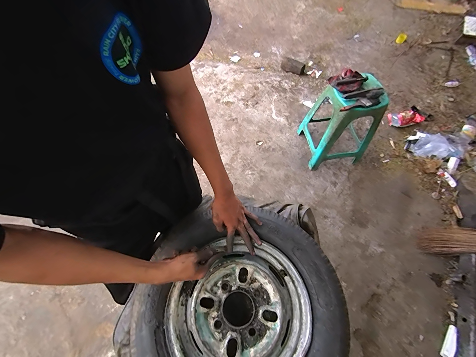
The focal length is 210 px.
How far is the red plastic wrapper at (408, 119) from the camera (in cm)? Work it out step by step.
Opposite edges: (388, 122), (424, 116)
Real span: about 26.3 cm
Span in the image = sqrt((424 - 388)^2 + (122 - 116)^2) = 36 px
Distance = focal length * real span / span in the image = 210 * 26.3 / 36 = 153.4 cm
